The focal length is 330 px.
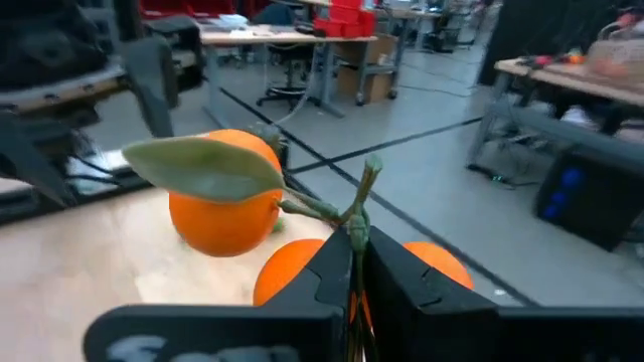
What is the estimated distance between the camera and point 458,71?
5099 millimetres

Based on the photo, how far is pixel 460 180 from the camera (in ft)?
8.036

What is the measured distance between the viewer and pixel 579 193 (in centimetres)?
194.0

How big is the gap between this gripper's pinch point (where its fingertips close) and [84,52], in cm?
20.8

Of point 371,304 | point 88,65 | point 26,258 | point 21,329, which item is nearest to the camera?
point 371,304

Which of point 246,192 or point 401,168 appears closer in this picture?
point 246,192

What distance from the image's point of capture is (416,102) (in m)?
3.888

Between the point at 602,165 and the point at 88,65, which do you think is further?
the point at 602,165

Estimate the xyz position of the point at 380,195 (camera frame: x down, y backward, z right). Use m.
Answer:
(0.087, -2.173, 0.383)

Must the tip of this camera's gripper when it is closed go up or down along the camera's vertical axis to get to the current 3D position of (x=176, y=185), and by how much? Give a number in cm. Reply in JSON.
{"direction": "up", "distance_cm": 1.8}

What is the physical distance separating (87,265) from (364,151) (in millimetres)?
2362

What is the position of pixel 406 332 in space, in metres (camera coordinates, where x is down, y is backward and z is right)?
(0.029, -0.063, 0.016)

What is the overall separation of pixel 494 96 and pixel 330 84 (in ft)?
5.329

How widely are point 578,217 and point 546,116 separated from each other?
2.402ft

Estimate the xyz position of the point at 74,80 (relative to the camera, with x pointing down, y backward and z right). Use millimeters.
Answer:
(-64, -202, -156)

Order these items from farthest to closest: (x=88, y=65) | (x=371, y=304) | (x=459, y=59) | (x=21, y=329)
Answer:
(x=459, y=59) → (x=21, y=329) → (x=88, y=65) → (x=371, y=304)

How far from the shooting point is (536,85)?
232.1 centimetres

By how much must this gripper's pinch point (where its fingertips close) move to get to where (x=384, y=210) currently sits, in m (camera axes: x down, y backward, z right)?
(0.158, -1.928, 0.374)

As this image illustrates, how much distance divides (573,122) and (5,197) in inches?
111.51

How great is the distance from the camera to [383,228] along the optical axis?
6.185 feet

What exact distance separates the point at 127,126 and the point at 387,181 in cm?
218.7

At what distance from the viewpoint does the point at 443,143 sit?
3002 millimetres

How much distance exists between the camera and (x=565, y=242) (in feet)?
6.383

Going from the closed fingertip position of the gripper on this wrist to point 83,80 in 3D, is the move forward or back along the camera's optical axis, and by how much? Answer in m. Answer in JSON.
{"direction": "forward", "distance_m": 0.094}

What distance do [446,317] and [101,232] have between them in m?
0.582

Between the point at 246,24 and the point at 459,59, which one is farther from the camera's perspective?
the point at 459,59

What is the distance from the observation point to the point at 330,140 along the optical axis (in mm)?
2795
